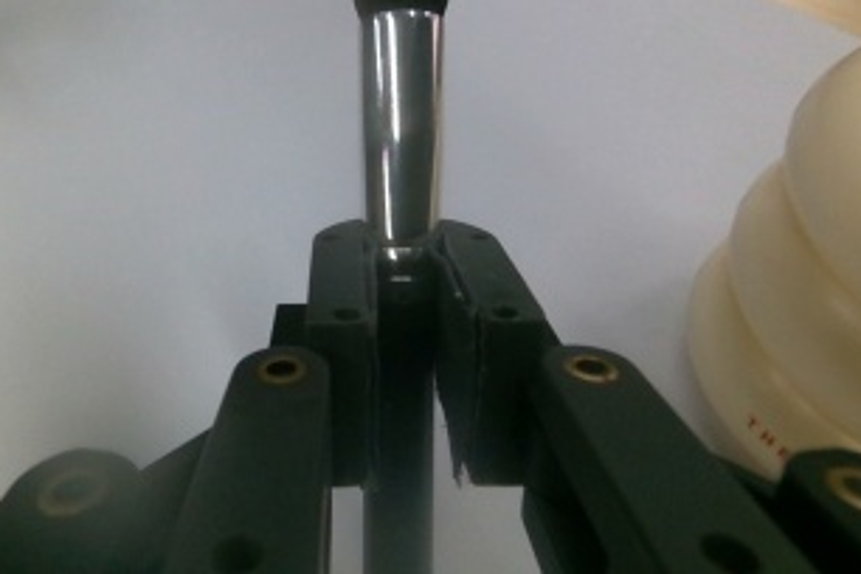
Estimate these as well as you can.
Query: What does the shiny metal ferrule measure across in cm?
Result: 1
Query: Okay, and how long is the shiny metal ferrule in cm?
Result: 3
Query: Report the depth value at the shiny metal ferrule. Use cm.
Result: 8
